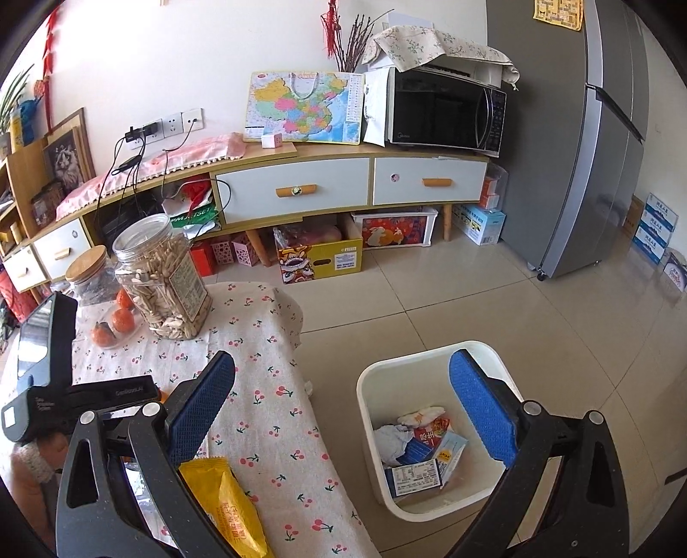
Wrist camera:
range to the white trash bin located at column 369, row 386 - 13.7 inches
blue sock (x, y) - no blue sock visible
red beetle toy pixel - red beetle toy not found
